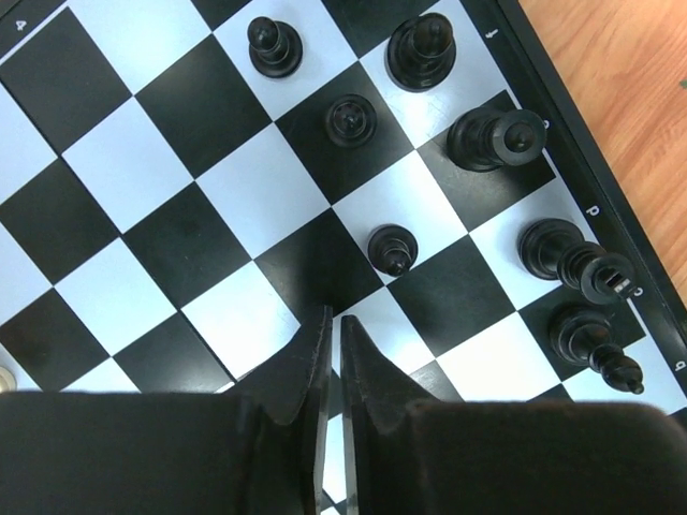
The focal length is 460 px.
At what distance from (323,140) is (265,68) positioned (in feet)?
0.087

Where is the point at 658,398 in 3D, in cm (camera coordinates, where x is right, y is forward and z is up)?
(10.9, 16.0, -4.9)

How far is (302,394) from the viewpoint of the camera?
0.079m

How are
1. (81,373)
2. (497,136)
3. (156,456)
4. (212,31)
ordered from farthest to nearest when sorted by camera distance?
(81,373) > (212,31) > (497,136) > (156,456)

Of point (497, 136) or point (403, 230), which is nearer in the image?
point (497, 136)

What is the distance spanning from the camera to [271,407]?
0.235 feet

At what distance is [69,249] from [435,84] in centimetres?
13.1

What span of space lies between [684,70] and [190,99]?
15.9 cm

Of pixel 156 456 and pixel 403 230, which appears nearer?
pixel 156 456

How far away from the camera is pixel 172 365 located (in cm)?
16.4

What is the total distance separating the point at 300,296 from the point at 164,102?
7.5cm

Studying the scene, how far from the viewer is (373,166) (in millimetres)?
145

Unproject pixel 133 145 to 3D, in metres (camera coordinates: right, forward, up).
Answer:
(-0.067, 0.146, 0.036)

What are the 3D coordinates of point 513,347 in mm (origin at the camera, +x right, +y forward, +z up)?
(58, 157, -30)

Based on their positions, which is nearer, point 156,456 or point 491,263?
point 156,456

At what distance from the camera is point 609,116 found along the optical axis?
0.509 ft

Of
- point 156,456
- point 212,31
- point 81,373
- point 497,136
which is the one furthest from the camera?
point 81,373

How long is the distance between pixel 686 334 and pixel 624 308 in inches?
0.95

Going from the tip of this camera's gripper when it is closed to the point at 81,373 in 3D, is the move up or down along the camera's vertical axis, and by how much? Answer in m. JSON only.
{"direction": "down", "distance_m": 0.022}

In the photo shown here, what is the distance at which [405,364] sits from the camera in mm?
160

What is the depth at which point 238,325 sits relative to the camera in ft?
0.522

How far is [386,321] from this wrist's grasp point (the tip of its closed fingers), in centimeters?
1.9

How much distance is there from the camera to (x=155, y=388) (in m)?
0.166

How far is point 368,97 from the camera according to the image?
0.141m

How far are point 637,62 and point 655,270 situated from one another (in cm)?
6.8

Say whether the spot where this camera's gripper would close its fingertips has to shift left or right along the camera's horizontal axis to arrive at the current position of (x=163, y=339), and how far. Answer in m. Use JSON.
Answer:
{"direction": "left", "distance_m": 0.060}

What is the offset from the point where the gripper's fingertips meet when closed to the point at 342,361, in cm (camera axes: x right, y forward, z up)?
(0.3, -1.3, -1.0)
